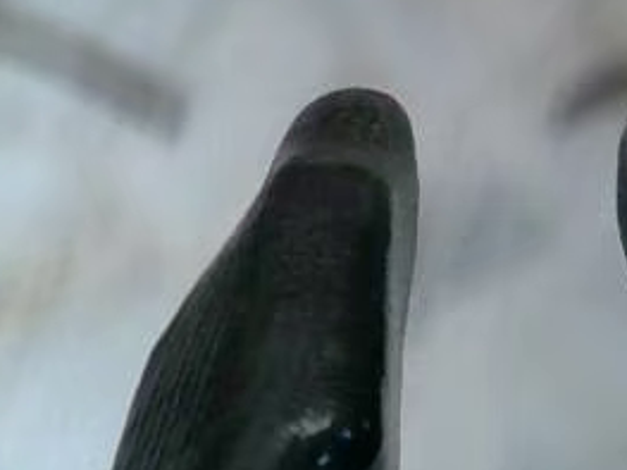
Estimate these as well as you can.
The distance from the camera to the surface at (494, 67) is 87.2 centimeters.
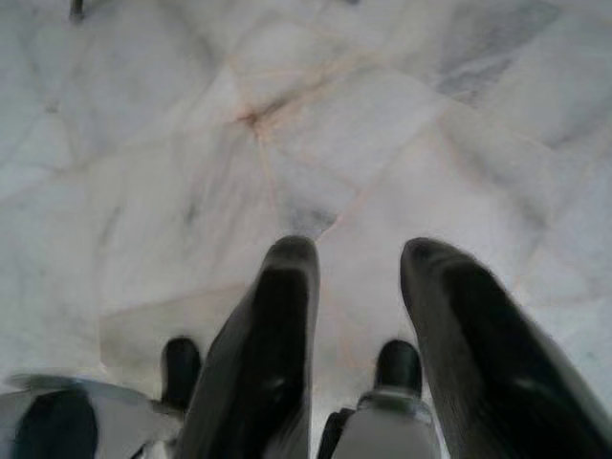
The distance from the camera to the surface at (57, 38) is 92.1 centimeters.
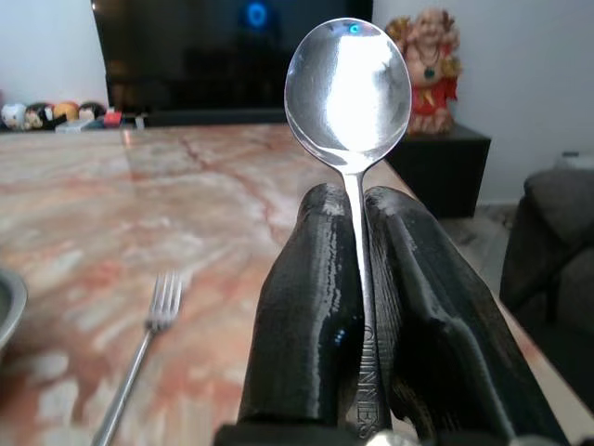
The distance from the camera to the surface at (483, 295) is 6.3 centimeters.
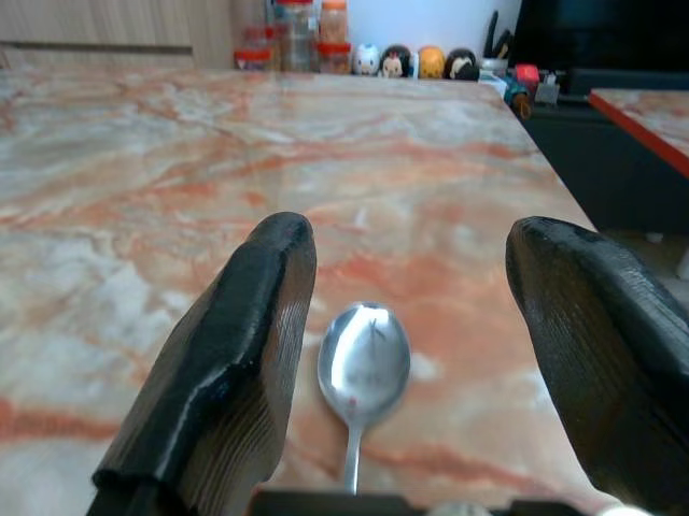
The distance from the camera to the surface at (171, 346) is 6.1 centimeters.
